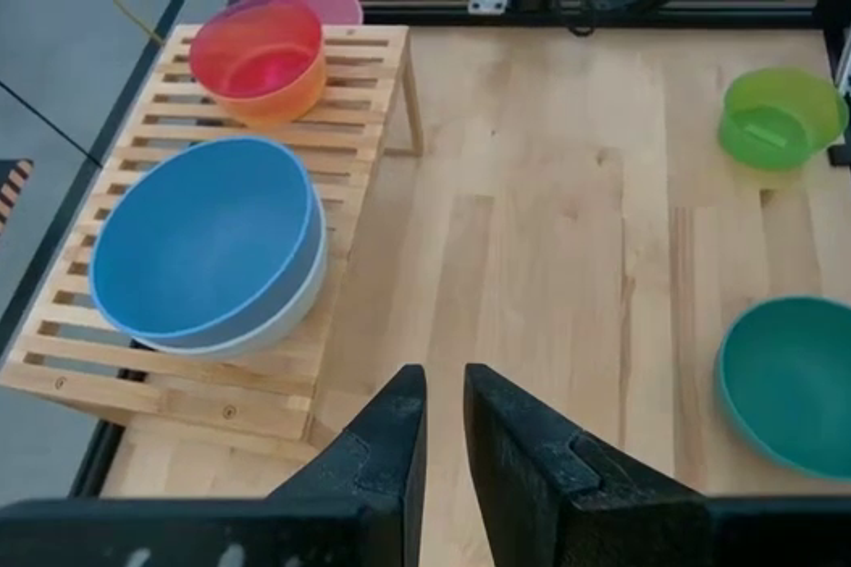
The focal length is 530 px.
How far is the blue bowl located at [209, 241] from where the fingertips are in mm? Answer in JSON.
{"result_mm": 315}
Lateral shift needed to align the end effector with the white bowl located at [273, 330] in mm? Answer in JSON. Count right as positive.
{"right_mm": -88}
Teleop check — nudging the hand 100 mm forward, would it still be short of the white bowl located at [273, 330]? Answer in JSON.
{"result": true}
